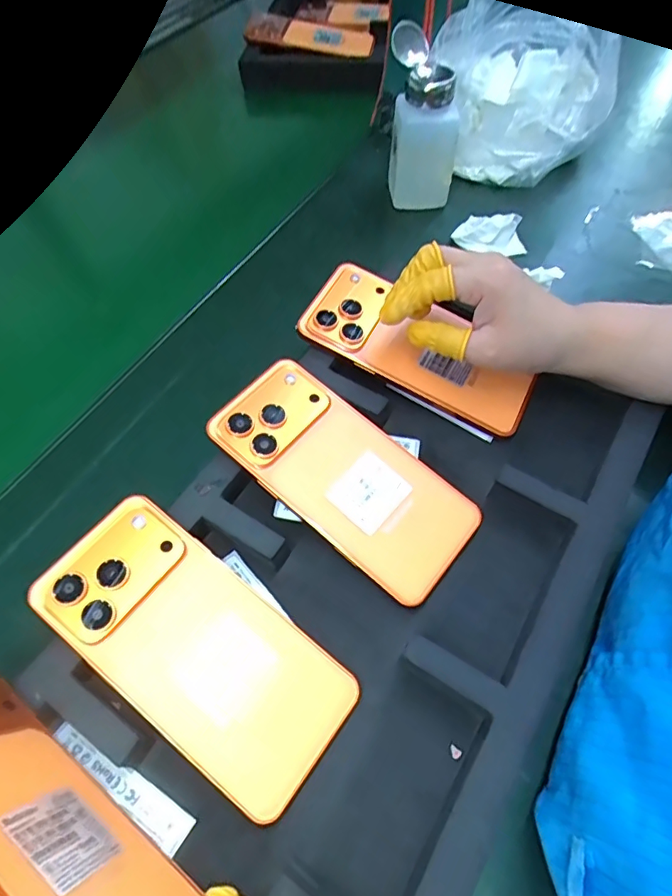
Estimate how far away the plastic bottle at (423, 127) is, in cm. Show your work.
Edges: (413, 21), (409, 211)
Actual span parallel to the image plane ≈ 16.7 cm
Span in the image = sqrt((413 - 409)^2 + (211 - 21)^2) = 190 px
Focal length ≈ 510 px
Depth = focal length * actual span / span in the image = 510 * 16.7 / 190 = 44.8 cm
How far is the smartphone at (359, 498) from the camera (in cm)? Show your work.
Edges: (238, 394), (451, 565)
Actual span parallel to the image plane ≈ 16.4 cm
Span in the image = sqrt((451 - 238)^2 + (565 - 394)^2) = 273 px
Depth = focal length * actual span / span in the image = 510 * 16.4 / 273 = 30.6 cm
